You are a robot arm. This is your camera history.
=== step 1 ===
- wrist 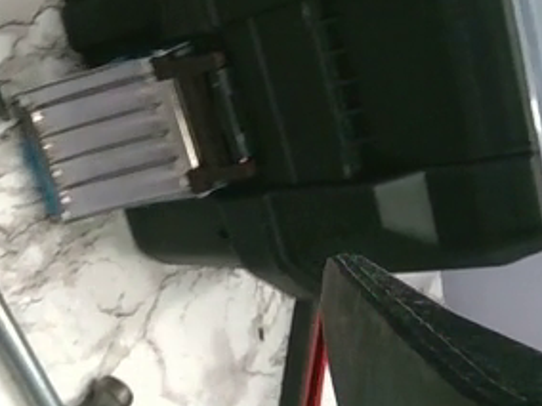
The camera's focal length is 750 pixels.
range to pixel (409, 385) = 105 mm
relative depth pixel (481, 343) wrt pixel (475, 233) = -186 mm
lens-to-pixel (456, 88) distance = 279 mm
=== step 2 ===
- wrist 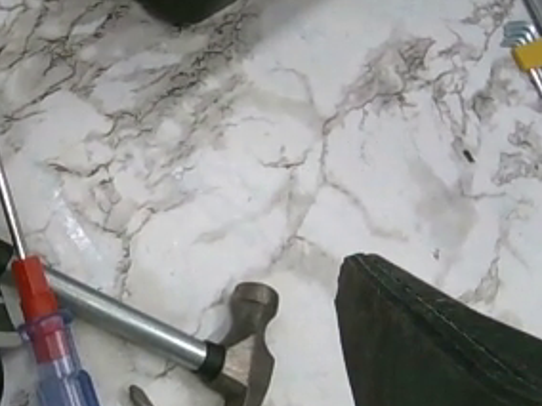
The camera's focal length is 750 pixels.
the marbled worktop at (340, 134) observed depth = 415 mm
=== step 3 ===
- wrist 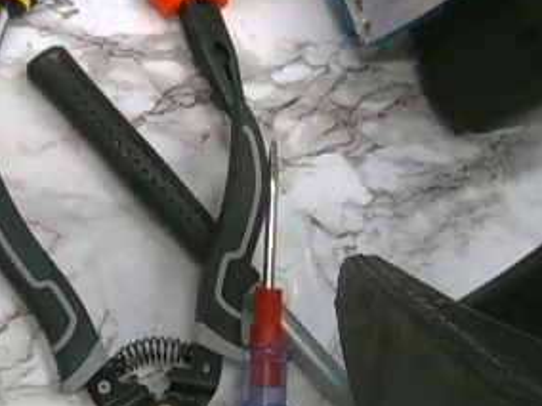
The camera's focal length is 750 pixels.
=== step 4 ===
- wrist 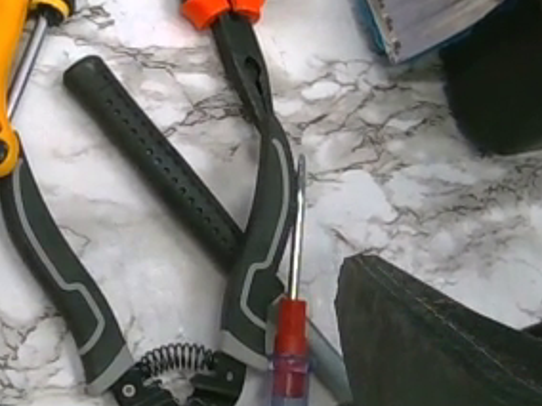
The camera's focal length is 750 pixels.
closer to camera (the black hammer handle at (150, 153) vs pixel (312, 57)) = the black hammer handle at (150, 153)
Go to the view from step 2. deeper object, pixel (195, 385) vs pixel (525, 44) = pixel (525, 44)
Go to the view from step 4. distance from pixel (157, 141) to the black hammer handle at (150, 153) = 6 mm
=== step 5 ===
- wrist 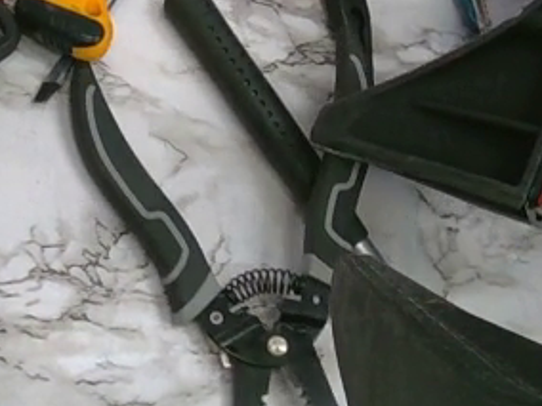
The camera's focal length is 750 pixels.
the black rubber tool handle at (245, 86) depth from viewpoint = 305 mm
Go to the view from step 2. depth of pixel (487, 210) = 460 mm
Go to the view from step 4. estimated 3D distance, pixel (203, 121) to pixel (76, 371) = 125 mm
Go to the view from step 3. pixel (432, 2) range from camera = 354 mm
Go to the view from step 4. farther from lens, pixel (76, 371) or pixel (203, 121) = pixel (203, 121)
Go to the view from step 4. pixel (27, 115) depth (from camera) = 295 mm
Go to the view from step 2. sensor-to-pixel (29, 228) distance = 292 mm
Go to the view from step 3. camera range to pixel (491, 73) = 370 mm
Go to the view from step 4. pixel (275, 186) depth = 307 mm
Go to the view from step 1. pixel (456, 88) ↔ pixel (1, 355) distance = 215 mm
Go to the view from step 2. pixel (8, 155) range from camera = 298 mm
